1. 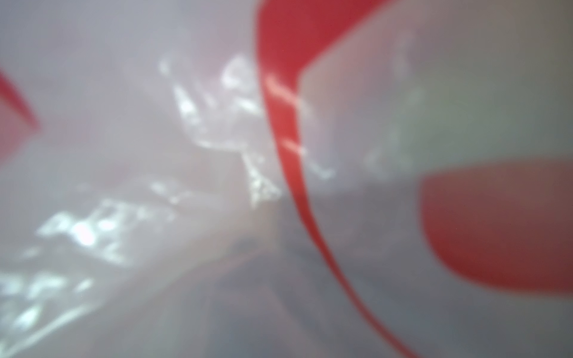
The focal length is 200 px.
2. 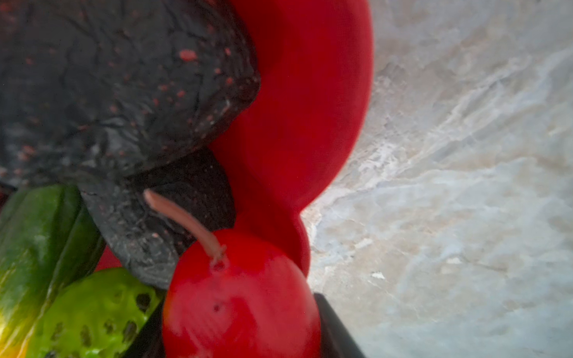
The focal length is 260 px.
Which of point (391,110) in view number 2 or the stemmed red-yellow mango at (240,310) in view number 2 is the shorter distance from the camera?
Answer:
stemmed red-yellow mango at (240,310) in view number 2
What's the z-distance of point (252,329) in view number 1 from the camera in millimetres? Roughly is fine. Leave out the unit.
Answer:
66
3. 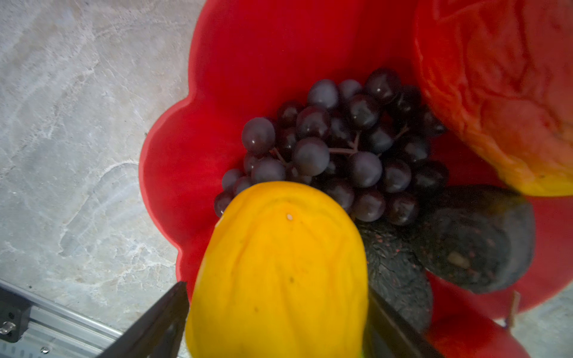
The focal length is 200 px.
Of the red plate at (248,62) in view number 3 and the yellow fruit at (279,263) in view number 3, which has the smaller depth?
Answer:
yellow fruit
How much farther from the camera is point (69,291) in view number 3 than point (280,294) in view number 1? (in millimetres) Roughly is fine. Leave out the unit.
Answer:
126
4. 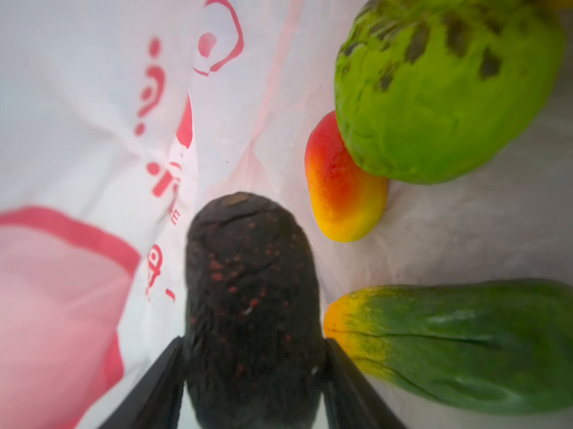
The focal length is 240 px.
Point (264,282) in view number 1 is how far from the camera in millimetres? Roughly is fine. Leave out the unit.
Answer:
100
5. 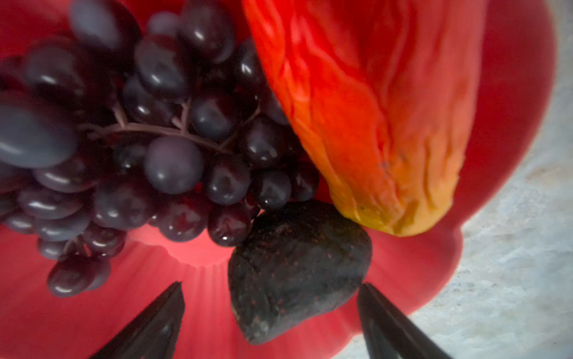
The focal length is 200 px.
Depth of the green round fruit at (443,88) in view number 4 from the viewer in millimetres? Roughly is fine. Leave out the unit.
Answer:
74
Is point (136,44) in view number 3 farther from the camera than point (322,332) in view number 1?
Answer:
yes
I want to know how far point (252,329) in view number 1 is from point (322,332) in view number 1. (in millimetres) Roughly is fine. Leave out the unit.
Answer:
32
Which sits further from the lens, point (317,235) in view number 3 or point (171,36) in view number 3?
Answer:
point (171,36) in view number 3
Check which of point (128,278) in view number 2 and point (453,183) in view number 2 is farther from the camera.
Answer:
point (453,183) in view number 2
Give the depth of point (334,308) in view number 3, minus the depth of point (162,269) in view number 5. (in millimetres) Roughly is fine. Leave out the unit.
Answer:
-83
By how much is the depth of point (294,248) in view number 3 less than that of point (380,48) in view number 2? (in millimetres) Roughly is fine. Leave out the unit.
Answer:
43
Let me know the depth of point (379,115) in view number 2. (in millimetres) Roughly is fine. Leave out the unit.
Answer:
126
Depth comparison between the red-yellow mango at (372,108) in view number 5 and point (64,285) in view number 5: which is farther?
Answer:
point (64,285) in view number 5
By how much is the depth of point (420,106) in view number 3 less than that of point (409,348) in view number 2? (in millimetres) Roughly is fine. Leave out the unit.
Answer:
122
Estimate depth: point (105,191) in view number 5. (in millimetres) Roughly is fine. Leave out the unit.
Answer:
63
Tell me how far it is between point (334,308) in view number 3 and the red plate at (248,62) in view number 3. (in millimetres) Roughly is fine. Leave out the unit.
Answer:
107
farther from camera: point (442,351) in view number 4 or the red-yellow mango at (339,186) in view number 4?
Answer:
red-yellow mango at (339,186) in view number 4
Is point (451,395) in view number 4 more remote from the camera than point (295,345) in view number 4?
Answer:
yes
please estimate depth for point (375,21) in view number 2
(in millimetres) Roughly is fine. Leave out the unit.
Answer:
104
